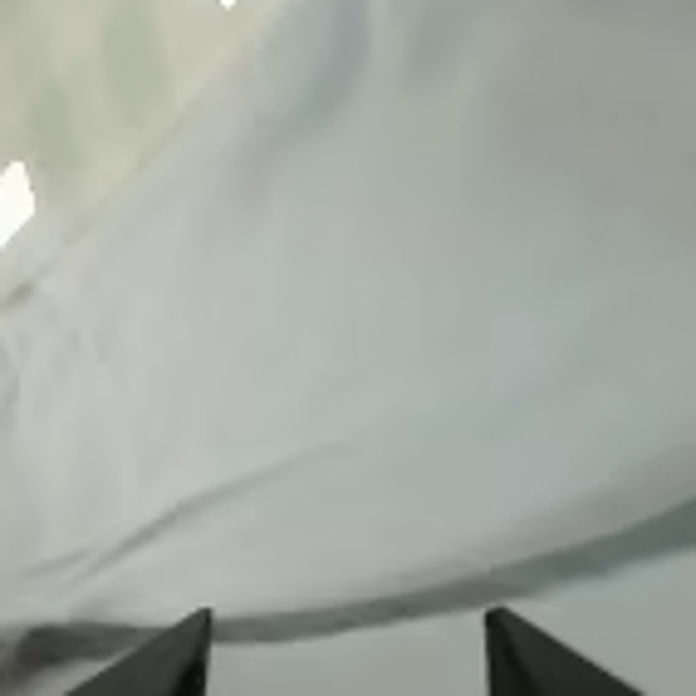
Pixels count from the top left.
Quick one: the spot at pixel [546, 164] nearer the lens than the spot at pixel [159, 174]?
Yes
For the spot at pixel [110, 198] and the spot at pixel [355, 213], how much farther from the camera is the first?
Depth difference is 11.6 cm.
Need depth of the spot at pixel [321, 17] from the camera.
Roughly 33.0 cm.
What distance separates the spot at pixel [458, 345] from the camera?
It's roughly 30.0 cm from the lens.
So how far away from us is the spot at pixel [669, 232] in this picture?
About 24.4 cm.
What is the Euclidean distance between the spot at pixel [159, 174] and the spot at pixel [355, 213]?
roughly 11.3 cm
